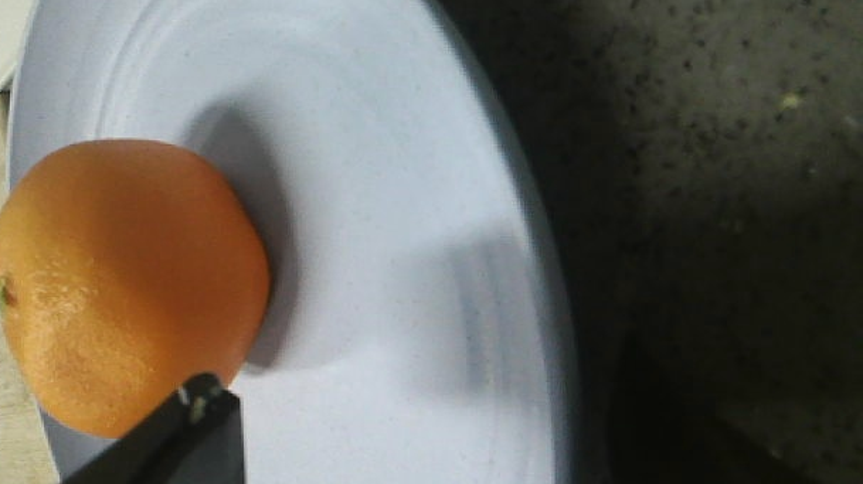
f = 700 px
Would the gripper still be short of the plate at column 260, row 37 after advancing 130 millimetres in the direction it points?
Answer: No
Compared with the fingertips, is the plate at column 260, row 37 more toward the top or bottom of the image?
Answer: Top
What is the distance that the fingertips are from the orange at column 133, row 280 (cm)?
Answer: Around 7.5 centimetres
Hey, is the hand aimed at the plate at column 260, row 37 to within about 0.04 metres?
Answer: No
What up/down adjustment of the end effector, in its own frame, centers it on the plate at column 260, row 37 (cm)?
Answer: 5.4 centimetres up
